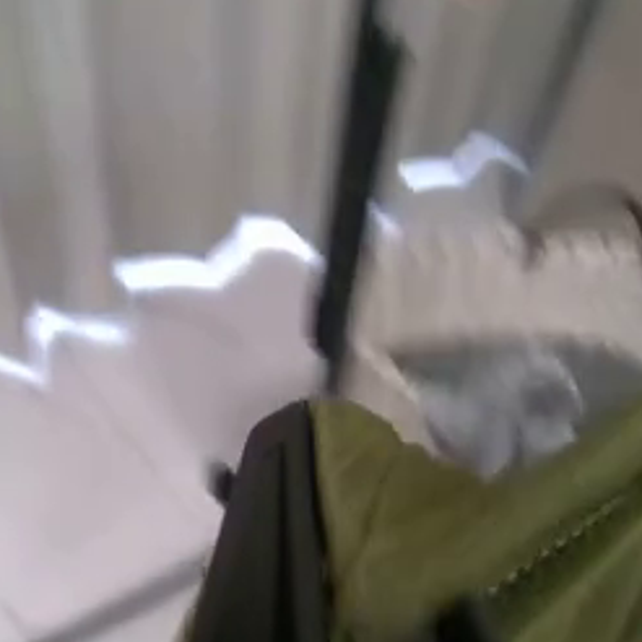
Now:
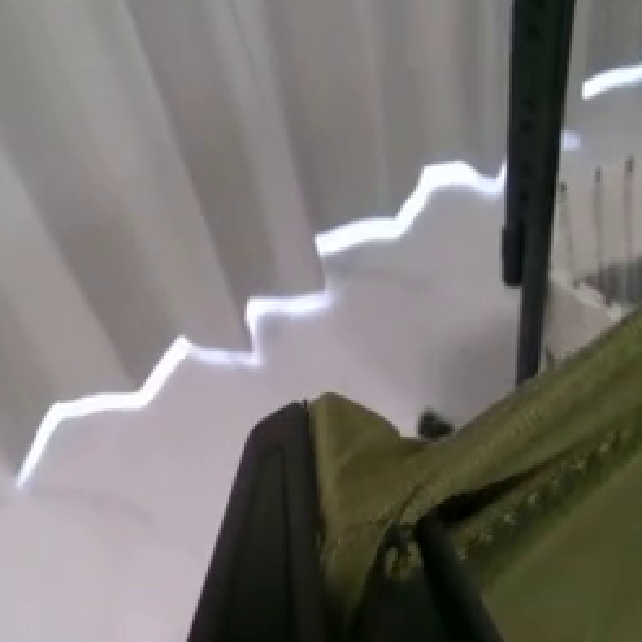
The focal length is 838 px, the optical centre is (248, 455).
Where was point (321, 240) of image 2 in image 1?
[125, 270]
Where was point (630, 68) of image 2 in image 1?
[441, 161]
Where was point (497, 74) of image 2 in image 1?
[325, 142]
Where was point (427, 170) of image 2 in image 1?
[245, 220]
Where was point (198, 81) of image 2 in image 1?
[22, 82]
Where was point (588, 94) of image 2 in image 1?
[414, 183]
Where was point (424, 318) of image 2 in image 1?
[228, 368]
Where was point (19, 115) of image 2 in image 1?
out of view
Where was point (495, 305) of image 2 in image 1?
[298, 365]
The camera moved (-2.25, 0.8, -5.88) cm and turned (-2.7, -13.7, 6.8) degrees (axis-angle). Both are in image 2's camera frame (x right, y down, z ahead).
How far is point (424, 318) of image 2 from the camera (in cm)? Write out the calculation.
Same point in image 1: (228, 368)
Lens distortion: small
With the camera's turn undone = (228, 368) rotated by (2.7, 13.7, -6.8) degrees = (418, 316)
Shift in x = 418 - 424 = -6 px, too small to triangulate
Depth by eye ≈ 143.9 cm
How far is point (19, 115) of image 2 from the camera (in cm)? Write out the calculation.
Same point in image 1: out of view, so can't triangulate
Depth by eye ≈ 111.0 cm
